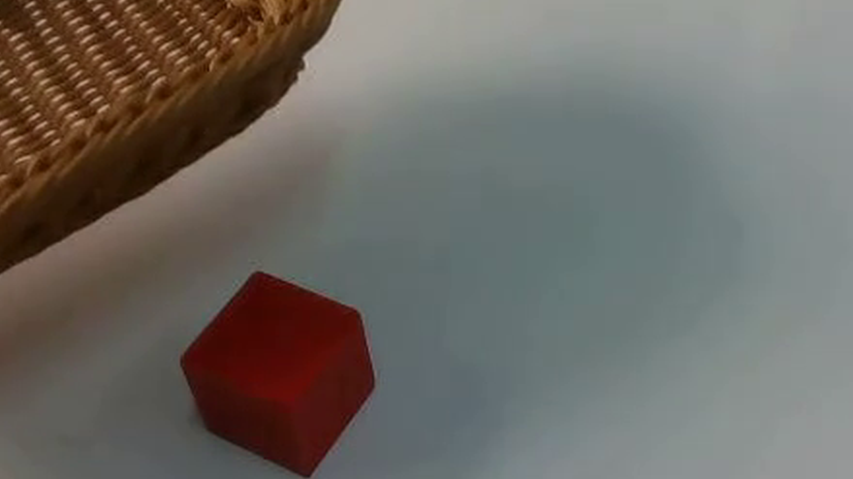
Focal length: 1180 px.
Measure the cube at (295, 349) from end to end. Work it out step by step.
True size ≈ 7.2 cm
Endpoints: (229, 439), (333, 299)
Apparent size = sqrt((333 - 229)^2 + (439 - 299)^2) = 174 px
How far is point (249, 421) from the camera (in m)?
0.454
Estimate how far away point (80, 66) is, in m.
0.475
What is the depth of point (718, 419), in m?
0.479
